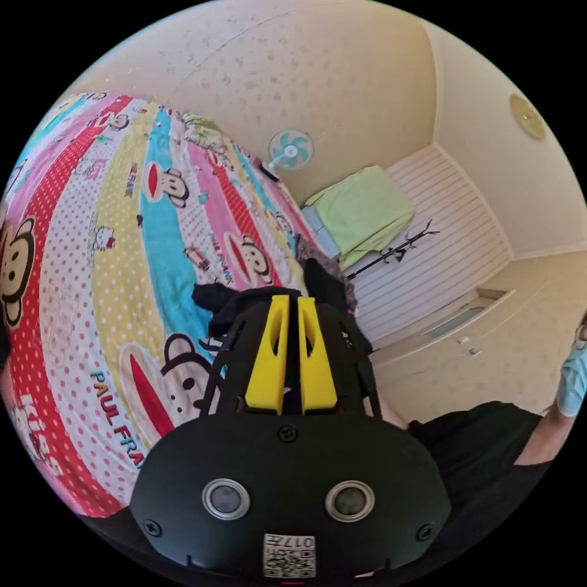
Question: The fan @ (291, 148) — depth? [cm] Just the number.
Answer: 103.3

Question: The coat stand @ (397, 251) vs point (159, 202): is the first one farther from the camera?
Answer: yes

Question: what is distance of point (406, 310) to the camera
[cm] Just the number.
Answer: 219.0

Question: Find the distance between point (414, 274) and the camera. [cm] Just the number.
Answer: 205.0

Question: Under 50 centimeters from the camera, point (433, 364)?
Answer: no

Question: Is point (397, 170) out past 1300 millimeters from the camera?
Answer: yes

